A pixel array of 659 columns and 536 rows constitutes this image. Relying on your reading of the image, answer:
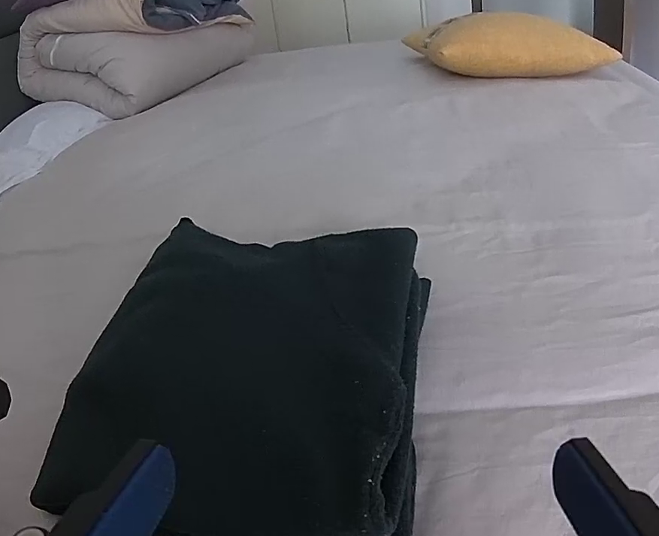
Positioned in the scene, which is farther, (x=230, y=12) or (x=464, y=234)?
(x=230, y=12)

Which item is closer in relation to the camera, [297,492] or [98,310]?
[297,492]

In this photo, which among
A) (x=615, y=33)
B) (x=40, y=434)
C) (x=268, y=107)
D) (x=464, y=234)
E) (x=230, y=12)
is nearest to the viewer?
(x=40, y=434)

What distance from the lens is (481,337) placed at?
306 millimetres

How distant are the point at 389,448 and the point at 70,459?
0.191m

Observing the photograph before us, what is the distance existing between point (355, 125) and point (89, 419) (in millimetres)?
619

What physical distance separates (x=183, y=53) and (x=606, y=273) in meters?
1.346

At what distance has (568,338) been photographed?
0.288 meters

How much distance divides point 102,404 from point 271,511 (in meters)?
0.133

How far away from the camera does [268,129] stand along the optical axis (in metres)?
0.820

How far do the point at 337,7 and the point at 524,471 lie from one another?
9.482ft

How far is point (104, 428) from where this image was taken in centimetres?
24.3

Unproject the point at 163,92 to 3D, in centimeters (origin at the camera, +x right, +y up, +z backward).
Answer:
(-50.2, 53.0, -125.3)

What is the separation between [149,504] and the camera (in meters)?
0.093

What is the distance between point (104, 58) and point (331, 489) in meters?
1.322

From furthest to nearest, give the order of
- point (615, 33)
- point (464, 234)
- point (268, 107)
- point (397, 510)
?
point (615, 33) > point (268, 107) > point (464, 234) > point (397, 510)

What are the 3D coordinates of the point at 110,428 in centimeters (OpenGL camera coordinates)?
(-13.3, -9.3, -24.2)

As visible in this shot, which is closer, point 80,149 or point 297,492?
point 297,492

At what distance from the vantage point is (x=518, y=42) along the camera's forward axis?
93.5cm

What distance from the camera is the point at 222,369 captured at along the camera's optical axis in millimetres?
265

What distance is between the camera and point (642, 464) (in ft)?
0.625

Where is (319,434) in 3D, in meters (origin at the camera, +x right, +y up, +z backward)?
(-0.006, -0.084, -0.225)

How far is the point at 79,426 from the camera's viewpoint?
24.7cm
